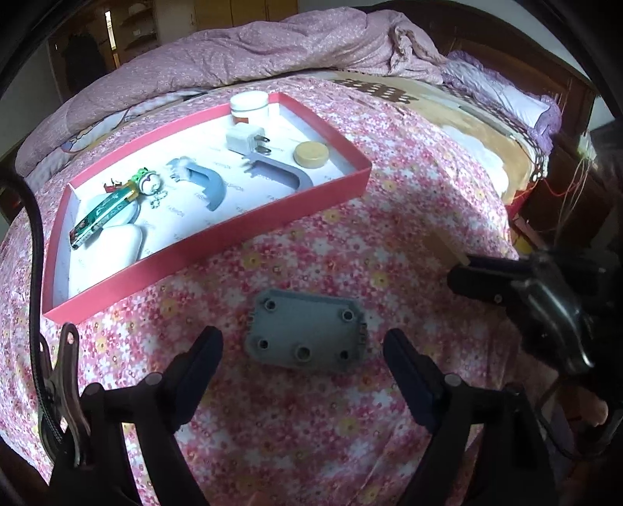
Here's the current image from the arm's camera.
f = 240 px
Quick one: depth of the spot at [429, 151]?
22.8 cm

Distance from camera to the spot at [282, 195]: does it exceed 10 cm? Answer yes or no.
yes

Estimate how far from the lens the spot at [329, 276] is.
15.6 cm

